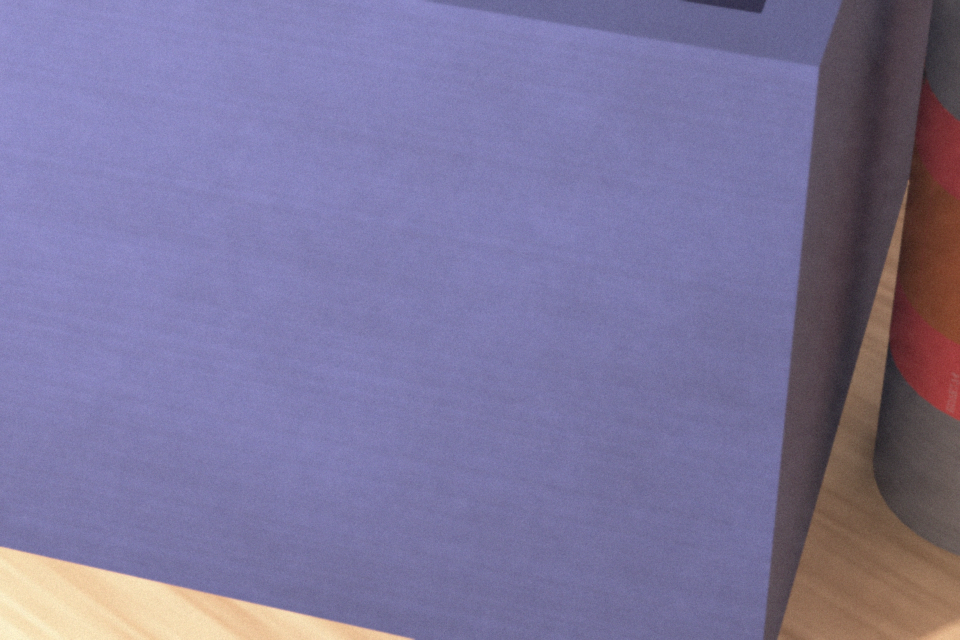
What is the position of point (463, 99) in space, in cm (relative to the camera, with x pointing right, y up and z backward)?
(-0.3, 4.0, -46.7)

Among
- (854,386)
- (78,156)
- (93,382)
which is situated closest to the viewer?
(78,156)

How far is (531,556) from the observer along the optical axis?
0.541 m

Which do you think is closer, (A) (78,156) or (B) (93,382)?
(A) (78,156)

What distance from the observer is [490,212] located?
1.584ft

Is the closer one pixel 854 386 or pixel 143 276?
pixel 143 276

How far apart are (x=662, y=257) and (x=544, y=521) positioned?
3.12 inches

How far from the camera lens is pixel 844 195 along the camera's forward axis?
0.526m

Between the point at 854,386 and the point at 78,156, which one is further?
the point at 854,386

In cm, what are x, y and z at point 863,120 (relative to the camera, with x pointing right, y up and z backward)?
(7.9, 4.1, -53.6)

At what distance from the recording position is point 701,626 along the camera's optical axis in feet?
1.769

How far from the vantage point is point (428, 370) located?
514 millimetres

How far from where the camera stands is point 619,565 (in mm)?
535

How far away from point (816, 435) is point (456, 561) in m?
0.085

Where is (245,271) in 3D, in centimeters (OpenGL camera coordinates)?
(-4.6, 1.0, -51.2)

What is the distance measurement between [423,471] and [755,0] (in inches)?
10.41

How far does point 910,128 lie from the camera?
0.663m

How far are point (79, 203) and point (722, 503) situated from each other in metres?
0.141

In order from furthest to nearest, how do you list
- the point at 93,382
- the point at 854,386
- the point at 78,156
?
the point at 854,386, the point at 93,382, the point at 78,156

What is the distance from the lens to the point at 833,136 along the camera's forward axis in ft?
1.589

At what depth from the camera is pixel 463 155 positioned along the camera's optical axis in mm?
476

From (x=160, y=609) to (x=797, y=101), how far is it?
0.208m

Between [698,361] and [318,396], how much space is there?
83 millimetres
